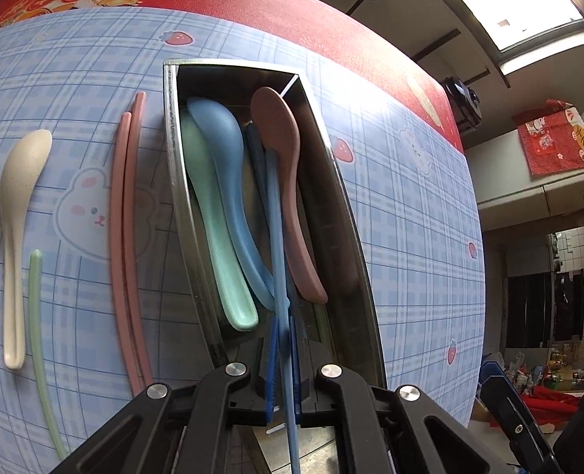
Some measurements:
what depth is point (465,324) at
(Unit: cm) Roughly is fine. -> The camera is 27 cm from point (465,324).
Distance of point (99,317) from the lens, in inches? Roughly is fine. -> Depth: 4 in.
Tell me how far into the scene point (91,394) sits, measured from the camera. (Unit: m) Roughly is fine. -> 0.09 m.
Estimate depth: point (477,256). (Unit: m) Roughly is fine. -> About 0.32 m from the camera.
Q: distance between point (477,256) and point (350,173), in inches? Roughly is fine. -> I'd say 11 in.
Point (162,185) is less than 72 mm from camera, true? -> Nope.
